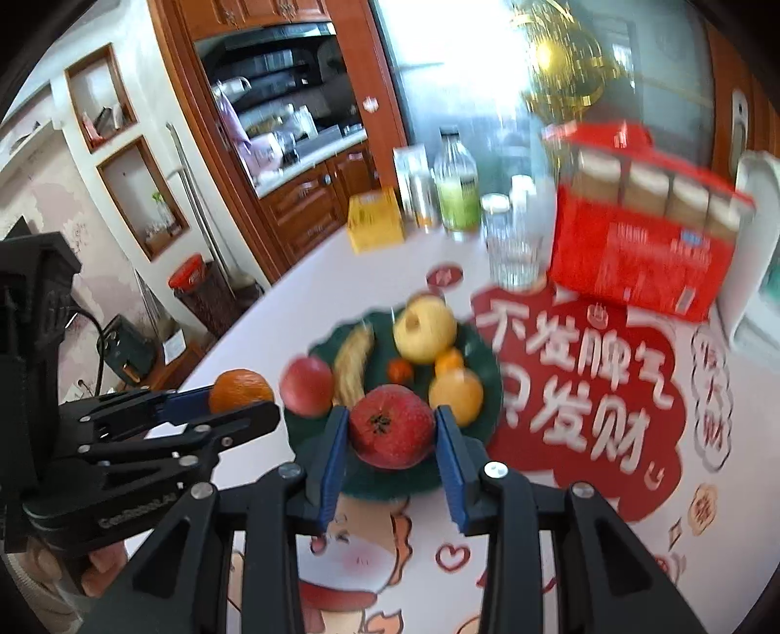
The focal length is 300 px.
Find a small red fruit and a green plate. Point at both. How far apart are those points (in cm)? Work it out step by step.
Small red fruit: at (391, 432), depth ≈ 10.3 cm
Green plate: at (488, 361), depth ≈ 30.8 cm
Difference across the image ≈ 10.4 cm
Depth difference = 30.8 - 10.3 = 20.5 cm
Total distance = √(difference across the image² + depth difference²) = √(10.4² + 20.5²) = 23.0 cm
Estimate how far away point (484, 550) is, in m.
0.205
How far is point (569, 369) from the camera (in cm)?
30.2
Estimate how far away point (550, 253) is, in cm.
39.0
